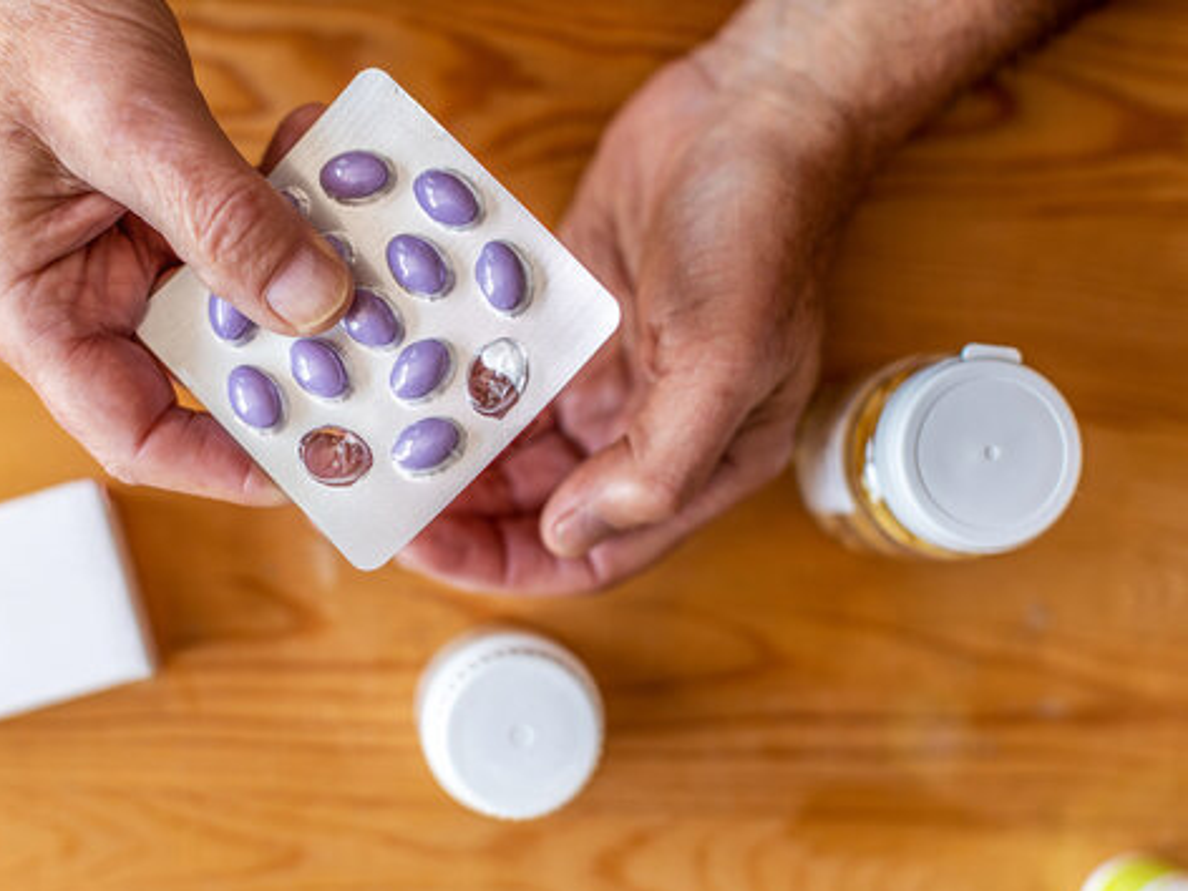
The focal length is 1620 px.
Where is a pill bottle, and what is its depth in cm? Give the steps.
Location: (940, 456)
Edge pixels: (796, 471), (1078, 441)
Apparent span = sqrt((1078 - 796)**2 + (471 - 441)**2) = 284 px
Physical span ~ 6.7 cm
Distance = focal length * physical span / apparent span = 1620 * 6.7 / 284 = 38.2 cm
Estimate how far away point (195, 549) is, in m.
0.438
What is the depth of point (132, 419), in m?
0.383
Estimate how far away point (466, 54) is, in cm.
44.4
